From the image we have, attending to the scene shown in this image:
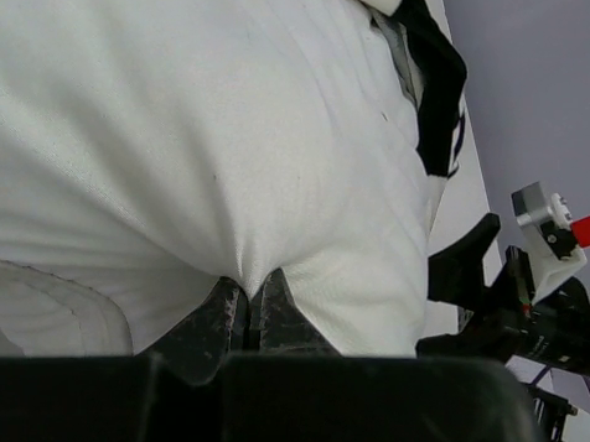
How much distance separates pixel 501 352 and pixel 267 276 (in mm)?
269

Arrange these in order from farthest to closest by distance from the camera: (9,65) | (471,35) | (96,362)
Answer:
(471,35) > (9,65) > (96,362)

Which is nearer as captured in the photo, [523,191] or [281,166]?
[281,166]

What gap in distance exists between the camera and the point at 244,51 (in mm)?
165

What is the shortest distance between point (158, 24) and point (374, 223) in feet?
0.377

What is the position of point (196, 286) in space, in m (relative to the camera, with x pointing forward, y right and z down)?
(0.155, -0.032, 0.021)

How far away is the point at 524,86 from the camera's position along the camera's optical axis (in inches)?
31.30

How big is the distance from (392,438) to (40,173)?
12.1cm

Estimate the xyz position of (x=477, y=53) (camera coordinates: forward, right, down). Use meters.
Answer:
(0.843, 0.313, -0.287)

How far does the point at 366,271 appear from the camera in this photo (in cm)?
19.0

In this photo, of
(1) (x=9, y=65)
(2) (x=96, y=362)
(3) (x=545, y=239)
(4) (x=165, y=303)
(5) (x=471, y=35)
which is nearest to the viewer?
(2) (x=96, y=362)

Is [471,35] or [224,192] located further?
[471,35]

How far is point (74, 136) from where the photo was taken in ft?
0.412

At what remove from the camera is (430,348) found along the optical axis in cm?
37.0

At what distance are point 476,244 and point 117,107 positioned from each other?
0.363m

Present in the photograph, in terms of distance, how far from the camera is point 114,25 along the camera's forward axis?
13.5 cm

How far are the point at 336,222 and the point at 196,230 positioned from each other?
6.4 centimetres

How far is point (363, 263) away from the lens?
0.624 feet

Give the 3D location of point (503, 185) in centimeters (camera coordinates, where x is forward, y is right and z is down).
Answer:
(84.3, 35.6, -6.1)

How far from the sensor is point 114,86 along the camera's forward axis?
0.428 feet

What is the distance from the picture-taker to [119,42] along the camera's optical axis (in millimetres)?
134

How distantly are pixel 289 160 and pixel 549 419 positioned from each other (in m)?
0.525
